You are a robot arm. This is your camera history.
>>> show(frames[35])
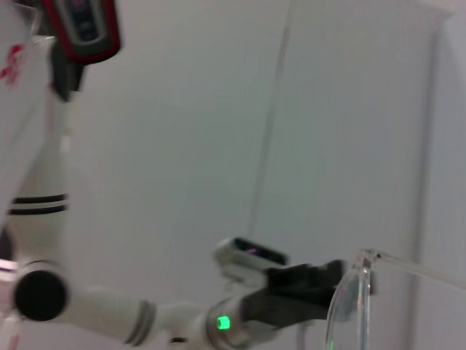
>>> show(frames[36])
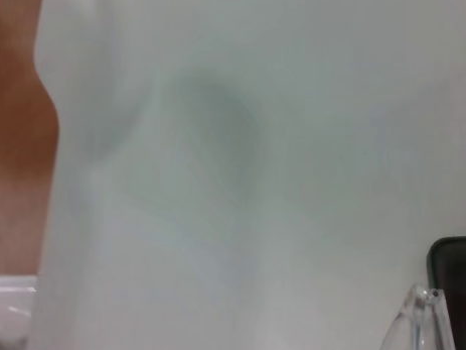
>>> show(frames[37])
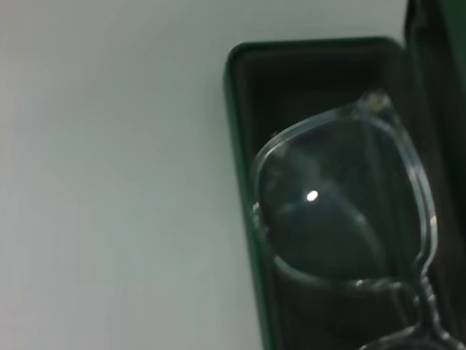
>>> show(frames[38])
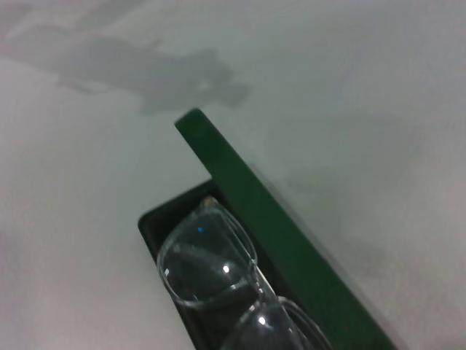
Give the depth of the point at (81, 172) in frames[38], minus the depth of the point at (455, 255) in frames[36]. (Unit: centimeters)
3.9 cm
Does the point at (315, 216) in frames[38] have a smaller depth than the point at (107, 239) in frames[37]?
No
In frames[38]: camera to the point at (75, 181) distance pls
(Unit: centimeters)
29.3 cm
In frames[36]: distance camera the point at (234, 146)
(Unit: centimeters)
30.6 cm
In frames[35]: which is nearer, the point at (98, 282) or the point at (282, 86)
The point at (98, 282)
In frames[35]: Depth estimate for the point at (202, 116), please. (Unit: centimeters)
77.4 cm
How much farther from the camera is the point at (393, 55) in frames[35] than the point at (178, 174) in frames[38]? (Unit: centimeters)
59.2 cm
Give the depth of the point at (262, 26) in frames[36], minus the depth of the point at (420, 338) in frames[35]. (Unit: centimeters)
-39.5 cm
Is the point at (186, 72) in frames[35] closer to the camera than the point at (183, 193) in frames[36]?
No
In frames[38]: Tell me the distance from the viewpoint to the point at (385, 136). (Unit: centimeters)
27.7 cm
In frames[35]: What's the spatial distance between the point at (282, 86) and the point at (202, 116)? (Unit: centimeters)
16.3 cm
